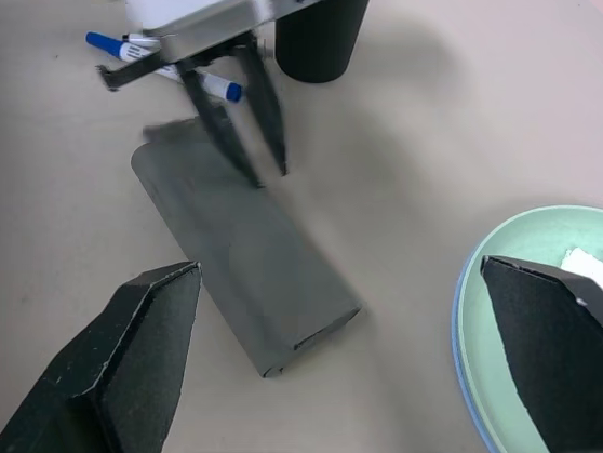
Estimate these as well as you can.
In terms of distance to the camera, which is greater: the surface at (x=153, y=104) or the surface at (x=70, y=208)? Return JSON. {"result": "surface at (x=153, y=104)"}
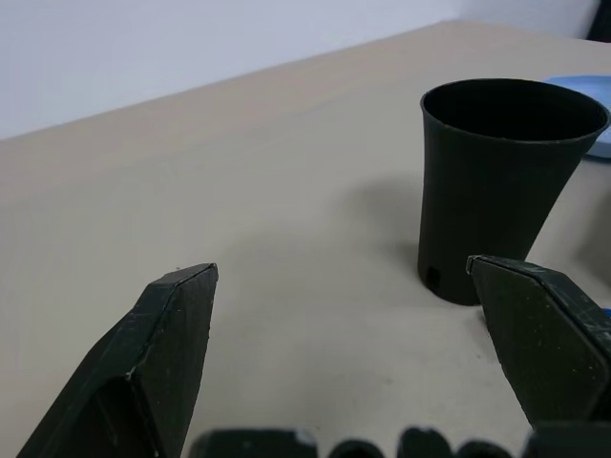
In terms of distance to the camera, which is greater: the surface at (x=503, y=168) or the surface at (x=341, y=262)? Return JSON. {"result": "surface at (x=341, y=262)"}
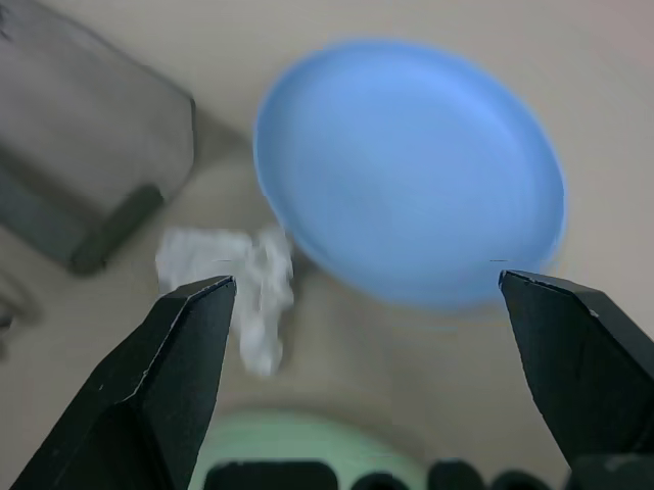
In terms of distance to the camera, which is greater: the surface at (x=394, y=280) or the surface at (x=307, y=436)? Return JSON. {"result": "surface at (x=394, y=280)"}
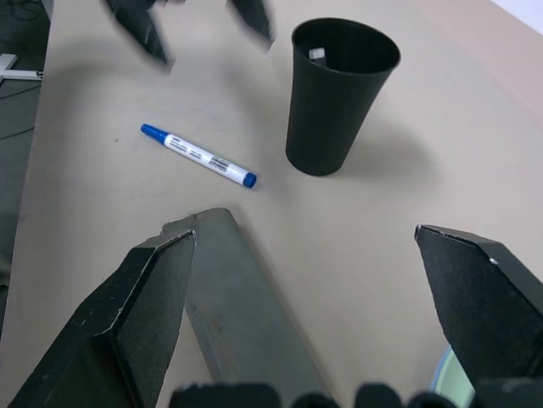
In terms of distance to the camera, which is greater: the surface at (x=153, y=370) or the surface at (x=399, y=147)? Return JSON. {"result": "surface at (x=399, y=147)"}
